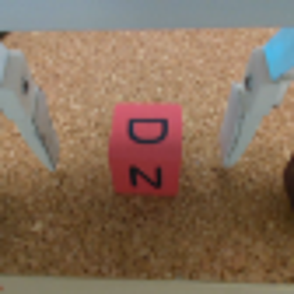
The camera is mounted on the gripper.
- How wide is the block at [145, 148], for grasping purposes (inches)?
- 1.3 in.
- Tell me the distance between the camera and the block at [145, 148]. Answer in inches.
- 6.8 in.
